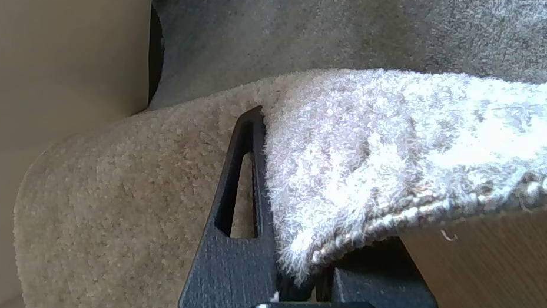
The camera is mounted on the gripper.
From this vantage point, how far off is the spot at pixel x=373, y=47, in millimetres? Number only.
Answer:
279
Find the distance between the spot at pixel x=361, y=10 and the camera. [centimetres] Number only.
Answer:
27.3
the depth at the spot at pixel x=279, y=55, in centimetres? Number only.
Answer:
36.3
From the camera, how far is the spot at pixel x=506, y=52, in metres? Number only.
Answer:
0.214
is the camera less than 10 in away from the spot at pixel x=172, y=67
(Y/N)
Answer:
N
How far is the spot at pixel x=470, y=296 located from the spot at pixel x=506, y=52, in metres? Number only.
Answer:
0.188
